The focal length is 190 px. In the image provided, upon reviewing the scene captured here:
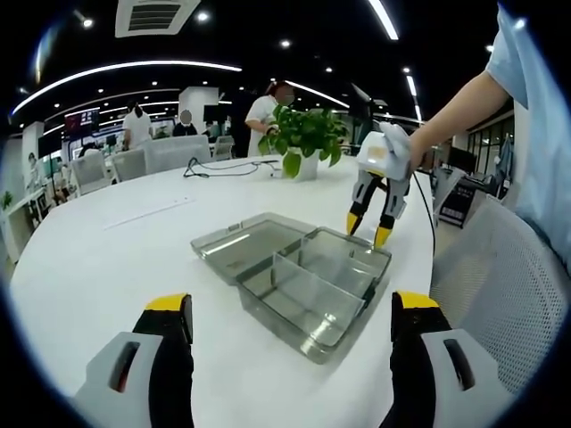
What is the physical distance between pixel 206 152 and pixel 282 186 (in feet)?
2.580

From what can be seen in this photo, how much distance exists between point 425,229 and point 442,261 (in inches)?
6.19

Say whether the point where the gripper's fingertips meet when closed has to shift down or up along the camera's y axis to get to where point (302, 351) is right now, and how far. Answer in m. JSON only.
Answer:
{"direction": "down", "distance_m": 0.074}

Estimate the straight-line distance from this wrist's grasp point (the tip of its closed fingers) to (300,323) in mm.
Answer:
84

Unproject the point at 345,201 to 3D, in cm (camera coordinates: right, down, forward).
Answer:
(16.3, -3.2, 53.5)

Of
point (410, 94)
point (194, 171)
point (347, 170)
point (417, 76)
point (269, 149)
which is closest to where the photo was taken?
point (269, 149)

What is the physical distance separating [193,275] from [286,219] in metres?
0.182

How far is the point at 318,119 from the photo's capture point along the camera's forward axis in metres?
0.624

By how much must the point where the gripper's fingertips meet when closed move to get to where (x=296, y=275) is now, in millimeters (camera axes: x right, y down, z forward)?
(4, 8, 78)

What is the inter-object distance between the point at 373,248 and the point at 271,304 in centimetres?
15.1

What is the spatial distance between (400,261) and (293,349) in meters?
0.232

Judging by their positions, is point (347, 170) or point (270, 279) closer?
point (270, 279)

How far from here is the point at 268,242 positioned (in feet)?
0.898

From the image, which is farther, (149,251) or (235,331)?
(149,251)

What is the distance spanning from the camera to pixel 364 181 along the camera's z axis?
0.299 metres

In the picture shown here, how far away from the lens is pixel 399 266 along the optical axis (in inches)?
10.49

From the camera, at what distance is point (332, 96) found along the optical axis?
15.483 ft

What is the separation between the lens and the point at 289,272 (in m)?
0.199

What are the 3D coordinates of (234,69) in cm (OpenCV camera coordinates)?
(-126.5, -325.3, 323.2)

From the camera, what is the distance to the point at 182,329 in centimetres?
6.6

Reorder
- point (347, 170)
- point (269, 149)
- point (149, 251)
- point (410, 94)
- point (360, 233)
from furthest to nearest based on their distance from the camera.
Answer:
point (410, 94) → point (347, 170) → point (269, 149) → point (360, 233) → point (149, 251)

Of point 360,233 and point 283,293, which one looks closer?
point 283,293

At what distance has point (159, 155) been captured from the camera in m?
0.885

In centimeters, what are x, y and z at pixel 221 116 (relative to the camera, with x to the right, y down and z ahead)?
(-143.2, -203.2, 340.2)

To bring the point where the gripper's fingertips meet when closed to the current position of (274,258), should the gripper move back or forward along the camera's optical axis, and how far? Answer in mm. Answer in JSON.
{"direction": "forward", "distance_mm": 93}

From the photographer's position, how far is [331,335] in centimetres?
16.0

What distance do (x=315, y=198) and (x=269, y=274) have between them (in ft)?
1.197
